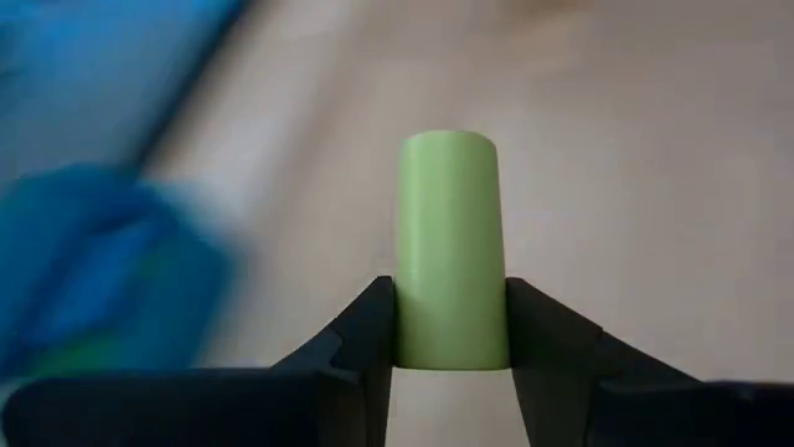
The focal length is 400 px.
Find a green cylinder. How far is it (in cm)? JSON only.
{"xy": [450, 250], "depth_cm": 9.8}
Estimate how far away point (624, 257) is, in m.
0.219
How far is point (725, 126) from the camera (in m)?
0.239
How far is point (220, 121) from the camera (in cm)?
32.8
